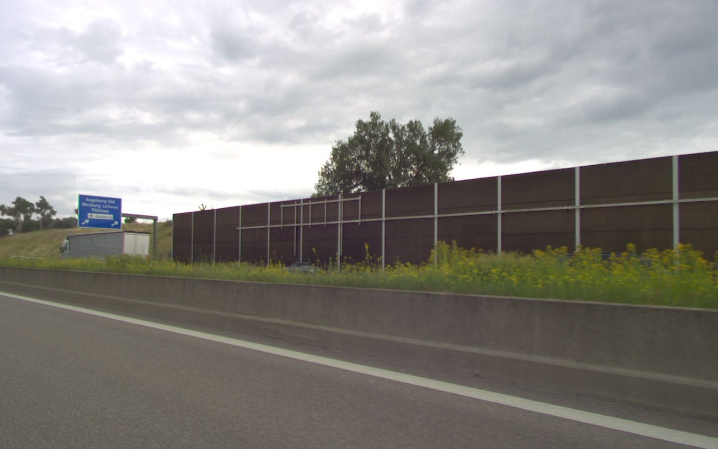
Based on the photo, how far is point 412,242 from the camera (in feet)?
120

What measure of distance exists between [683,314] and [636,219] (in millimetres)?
26317

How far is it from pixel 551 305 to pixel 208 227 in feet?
178

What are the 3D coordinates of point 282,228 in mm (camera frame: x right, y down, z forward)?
(-7767, 382, 46312)

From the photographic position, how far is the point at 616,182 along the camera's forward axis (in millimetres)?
28007

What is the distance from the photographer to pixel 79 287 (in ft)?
44.2

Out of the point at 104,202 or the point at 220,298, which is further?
the point at 104,202

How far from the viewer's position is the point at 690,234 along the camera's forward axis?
2555 cm

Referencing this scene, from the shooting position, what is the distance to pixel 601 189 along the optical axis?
93.5 feet

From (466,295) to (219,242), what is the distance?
168 ft

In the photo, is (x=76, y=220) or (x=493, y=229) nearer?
(x=493, y=229)

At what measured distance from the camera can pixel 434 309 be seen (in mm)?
5866

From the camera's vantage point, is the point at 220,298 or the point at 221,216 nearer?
the point at 220,298

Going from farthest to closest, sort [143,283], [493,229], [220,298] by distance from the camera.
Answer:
1. [493,229]
2. [143,283]
3. [220,298]

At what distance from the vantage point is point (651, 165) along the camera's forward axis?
1060 inches

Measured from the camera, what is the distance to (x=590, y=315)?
4.78m

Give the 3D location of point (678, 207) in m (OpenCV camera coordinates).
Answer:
(17.50, -0.87, 26.04)

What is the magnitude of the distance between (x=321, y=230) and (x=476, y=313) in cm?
3799

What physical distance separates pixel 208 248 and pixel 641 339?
5486cm

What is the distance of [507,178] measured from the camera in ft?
106

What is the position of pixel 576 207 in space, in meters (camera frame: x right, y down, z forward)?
(13.49, -1.02, 29.20)

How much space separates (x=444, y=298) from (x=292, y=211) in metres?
40.8

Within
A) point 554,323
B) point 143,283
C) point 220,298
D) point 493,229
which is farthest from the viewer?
point 493,229
